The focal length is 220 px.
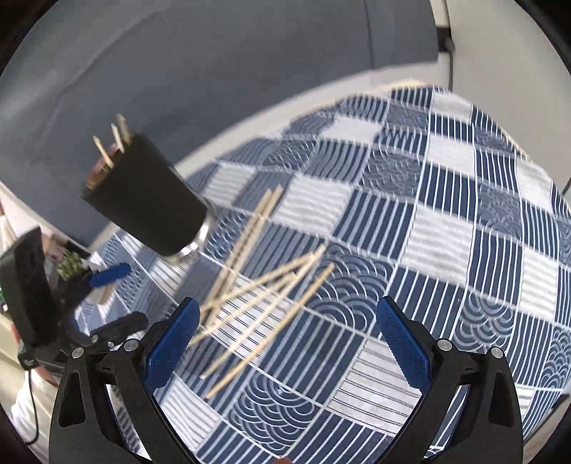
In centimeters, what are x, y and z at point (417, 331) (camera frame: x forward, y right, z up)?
(7.3, 5.5, -3.9)

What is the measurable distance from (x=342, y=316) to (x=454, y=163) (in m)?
0.236

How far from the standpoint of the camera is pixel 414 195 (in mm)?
209

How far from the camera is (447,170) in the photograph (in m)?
0.206

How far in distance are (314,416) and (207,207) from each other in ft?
0.927

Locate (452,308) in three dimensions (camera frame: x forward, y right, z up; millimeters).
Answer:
(145, 149, -62)

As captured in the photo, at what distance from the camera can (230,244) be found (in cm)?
26.3

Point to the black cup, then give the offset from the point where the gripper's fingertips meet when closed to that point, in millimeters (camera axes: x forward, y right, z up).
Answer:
(146, 203), offset (72, -149, 73)

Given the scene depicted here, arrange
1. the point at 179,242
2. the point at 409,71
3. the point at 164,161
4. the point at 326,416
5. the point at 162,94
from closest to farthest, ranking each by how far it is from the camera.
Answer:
the point at 326,416, the point at 164,161, the point at 179,242, the point at 162,94, the point at 409,71

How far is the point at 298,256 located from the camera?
0.732 ft

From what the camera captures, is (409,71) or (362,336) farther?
(409,71)

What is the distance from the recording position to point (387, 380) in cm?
13.9

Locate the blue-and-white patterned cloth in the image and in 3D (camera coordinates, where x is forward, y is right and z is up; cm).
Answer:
(446, 214), at (18.5, 17.2, 2.5)

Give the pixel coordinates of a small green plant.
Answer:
[71, 266]

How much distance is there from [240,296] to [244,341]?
0.156ft

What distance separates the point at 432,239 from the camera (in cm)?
18.1

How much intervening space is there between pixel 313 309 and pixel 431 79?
669 mm

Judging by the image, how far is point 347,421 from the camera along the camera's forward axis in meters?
0.131

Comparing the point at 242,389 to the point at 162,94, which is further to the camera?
the point at 162,94

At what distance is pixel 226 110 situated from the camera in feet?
1.190
